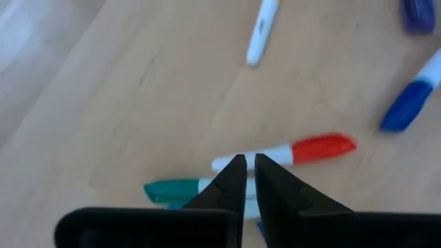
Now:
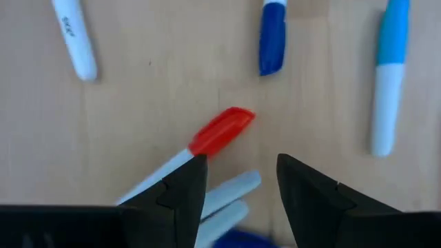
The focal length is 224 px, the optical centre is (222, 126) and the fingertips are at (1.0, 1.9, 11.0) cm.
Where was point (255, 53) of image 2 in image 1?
[383, 111]
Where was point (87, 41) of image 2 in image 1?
[264, 41]
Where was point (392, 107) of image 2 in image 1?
out of view
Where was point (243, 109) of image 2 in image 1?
[350, 141]
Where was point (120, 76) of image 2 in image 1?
[270, 72]
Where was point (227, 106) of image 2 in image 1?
[338, 131]
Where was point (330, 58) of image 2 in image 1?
out of view
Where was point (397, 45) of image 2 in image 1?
out of view
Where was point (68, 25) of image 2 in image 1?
[261, 25]
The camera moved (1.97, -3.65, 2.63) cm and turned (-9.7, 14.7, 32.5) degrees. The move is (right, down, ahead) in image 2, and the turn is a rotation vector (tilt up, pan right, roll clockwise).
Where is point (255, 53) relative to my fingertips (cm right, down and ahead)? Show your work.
Match in image 1: (383, 111)
Lens distortion: small
Corrected for the turn = (383, 111) rotated by (9.7, -14.7, -32.5) degrees = (277, 14)
Parallax in y = 14 - 53 = -39 px
Pixels from centre = 14 - 126 = -112 px
Depth = (focal length × move down - pixels from centre × move ahead) / parallax = (224 × (-3.65) - (-112) × 2.63) / (-39) = (-817.6 - (-294.56)) / (-39) = -523.04 / (-39) = 13.4 cm
Right of the camera = (x - centre x) × depth / focal length = (255 - 222) × 13.4 / 224 = 2.0 cm
Down from the camera = (y - centre y) × depth / focal length = (53 - 126) × 13.4 / 224 = -4.4 cm
Offset = (right, down, depth) - fingertips = (2.0, -4.4, 13.4) - (1.0, 1.9, 11.0) = (1.0, -6.3, 2.4) cm
Between the fingers? no
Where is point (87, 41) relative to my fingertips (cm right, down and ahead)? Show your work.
Match in image 1: (264, 41)
Lens distortion: small
Corrected for the turn = (264, 41) rotated by (9.7, -14.7, -32.5) degrees = (141, 1)
Parallax in x = 141 - 87 = 54 px
Pixels from centre = 141 - 222 = -81 px
Depth = (focal length × move right - pixels from centre × move ahead) / parallax = (224 × 1.97 - (-81) × 2.63) / 54 = (441.28 - (-213.03)) / 54 = 654.31 / 54 = 12.1 cm
Right of the camera = (x - centre x) × depth / focal length = (87 - 222) × 12.1 / 224 = -7.3 cm
Down from the camera = (y - centre y) × depth / focal length = (41 - 126) × 12.1 / 224 = -4.6 cm
Offset = (right, down, depth) - fingertips = (-7.3, -4.6, 12.1) - (1.0, 1.9, 11.0) = (-8.3, -6.5, 1.1) cm
Between the fingers? no
